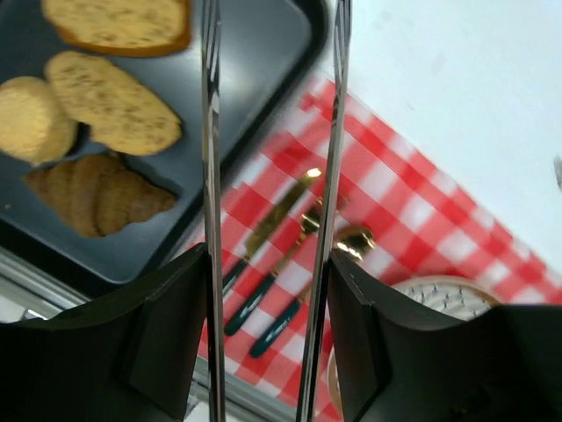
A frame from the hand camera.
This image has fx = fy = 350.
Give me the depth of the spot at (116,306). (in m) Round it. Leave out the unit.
0.08
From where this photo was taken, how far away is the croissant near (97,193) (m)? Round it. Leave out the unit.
0.27
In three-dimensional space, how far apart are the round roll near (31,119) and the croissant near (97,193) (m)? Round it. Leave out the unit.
0.07
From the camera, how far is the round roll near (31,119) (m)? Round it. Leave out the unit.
0.26
